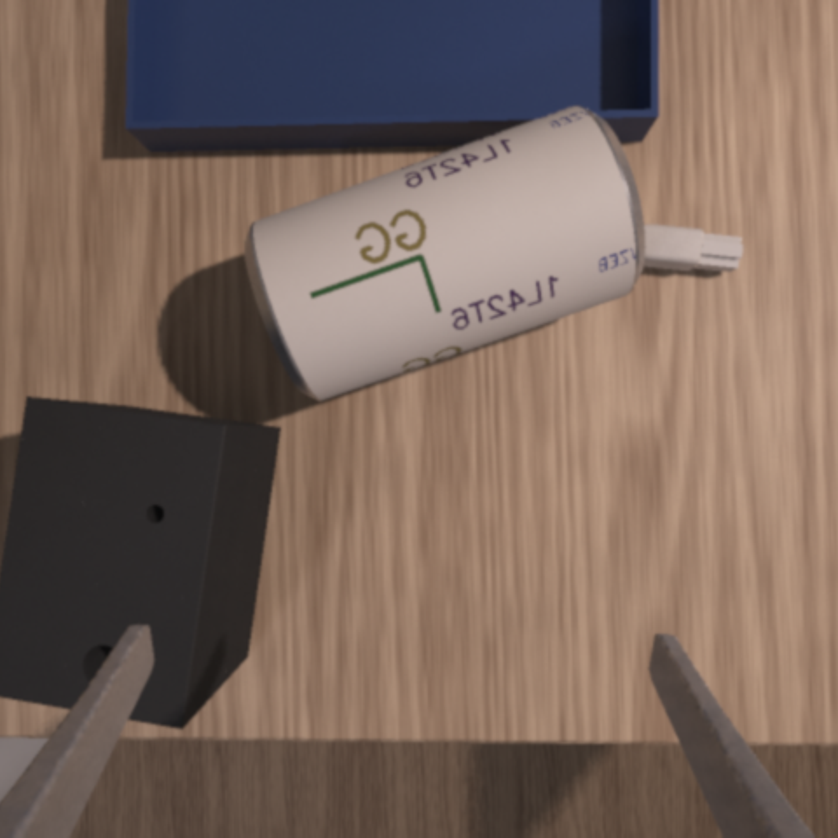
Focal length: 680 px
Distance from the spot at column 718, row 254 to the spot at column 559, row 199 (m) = 0.086
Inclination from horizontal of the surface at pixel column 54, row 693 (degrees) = 0
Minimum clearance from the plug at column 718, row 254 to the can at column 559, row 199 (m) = 0.008
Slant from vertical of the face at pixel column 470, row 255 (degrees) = 73
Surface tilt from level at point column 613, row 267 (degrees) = 52
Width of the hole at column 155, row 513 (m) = 0.006
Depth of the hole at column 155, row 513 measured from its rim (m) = 0.010
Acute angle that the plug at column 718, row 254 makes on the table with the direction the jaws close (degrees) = 6
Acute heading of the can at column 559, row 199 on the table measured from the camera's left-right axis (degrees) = 19
